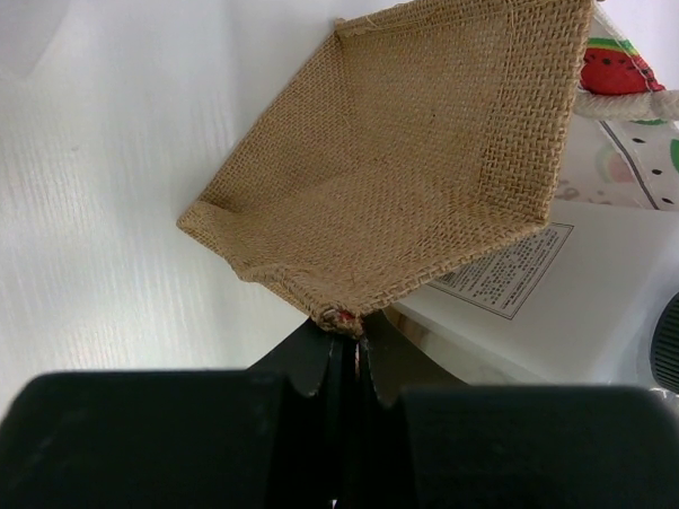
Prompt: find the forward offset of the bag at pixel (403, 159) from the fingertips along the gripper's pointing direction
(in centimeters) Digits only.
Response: 5.0

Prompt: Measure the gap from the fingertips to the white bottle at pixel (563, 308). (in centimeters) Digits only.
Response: 8.0

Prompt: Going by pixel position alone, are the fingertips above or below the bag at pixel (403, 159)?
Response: below

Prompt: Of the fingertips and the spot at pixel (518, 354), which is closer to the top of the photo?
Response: the fingertips

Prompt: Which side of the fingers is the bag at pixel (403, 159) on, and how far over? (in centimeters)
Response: 2.0 right

